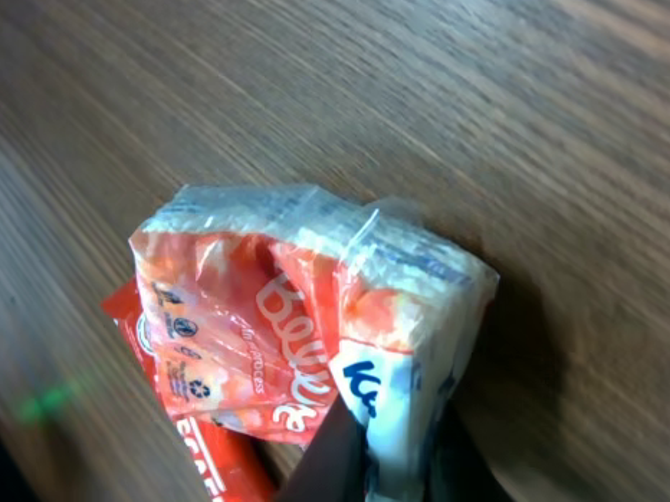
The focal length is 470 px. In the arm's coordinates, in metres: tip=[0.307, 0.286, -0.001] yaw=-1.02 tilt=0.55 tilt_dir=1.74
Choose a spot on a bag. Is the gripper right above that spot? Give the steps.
Bag: at (314, 301)
Spot straight below the gripper: (428, 381)
Offset right in the image ~ -0.009 m
Offset up in the image ~ 0.027 m
Image right, in the arm's axes = (cos(yaw), sin(yaw)) = (cos(-1.02), sin(-1.02)) = (0.523, -0.852)
Image up, in the arm's axes = (-sin(yaw), cos(yaw)) = (0.852, 0.523)
Move = offset right * image right + offset up * image up = -0.009 * (0.523, -0.852) + 0.027 * (0.852, 0.523) = (0.018, 0.022) m
Goal = tip + move = (0.307, 0.286) + (0.018, 0.022) = (0.325, 0.308) m
Length of the move = sqrt(0.018**2 + 0.022**2) = 0.028 m
Lined up (within 0.02 m)? 0.028 >= 0.02, so no
